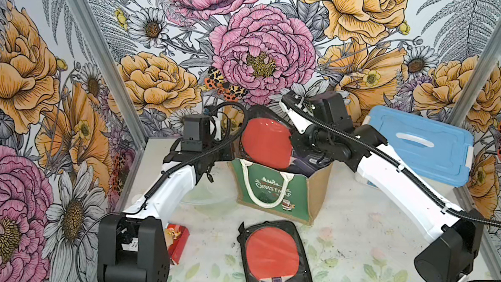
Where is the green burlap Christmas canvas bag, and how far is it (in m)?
(288, 194), 0.940 m
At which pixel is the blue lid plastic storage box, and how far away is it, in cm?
(444, 153), 95.0 cm
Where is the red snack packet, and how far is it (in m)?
(176, 236), 0.928 m
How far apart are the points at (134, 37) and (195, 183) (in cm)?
57.7
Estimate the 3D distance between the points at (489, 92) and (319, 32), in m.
0.58
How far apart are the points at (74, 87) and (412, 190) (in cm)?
89.7
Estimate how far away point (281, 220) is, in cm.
100.6
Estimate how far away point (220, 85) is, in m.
1.11
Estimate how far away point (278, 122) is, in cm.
82.5
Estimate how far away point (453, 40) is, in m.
0.98
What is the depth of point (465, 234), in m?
0.54
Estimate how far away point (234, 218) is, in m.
1.01
